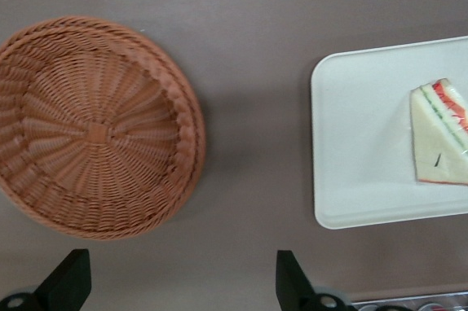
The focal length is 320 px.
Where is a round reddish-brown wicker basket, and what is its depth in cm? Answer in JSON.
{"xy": [90, 132], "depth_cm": 43.6}
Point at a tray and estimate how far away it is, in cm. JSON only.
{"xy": [365, 183], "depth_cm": 47.9}
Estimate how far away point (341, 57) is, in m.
0.42
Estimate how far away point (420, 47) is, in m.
0.41
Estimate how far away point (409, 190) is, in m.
0.48
